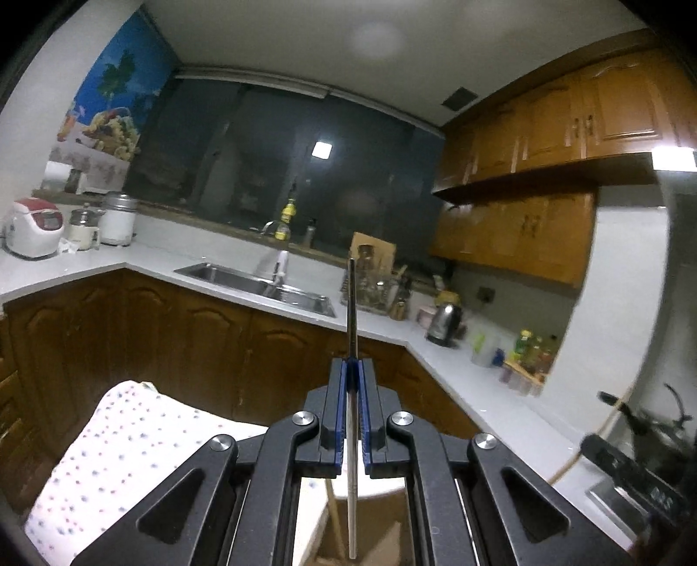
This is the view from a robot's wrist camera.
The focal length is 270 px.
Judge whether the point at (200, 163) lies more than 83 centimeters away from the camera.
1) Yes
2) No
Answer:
1) Yes
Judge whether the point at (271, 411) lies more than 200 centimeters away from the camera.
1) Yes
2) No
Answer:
2) No
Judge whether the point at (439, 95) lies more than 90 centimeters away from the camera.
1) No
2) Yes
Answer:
2) Yes
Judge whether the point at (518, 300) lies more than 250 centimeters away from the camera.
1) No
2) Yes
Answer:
1) No
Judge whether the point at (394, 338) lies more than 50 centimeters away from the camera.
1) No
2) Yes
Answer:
2) Yes
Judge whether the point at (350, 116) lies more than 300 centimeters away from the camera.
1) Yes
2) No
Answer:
2) No
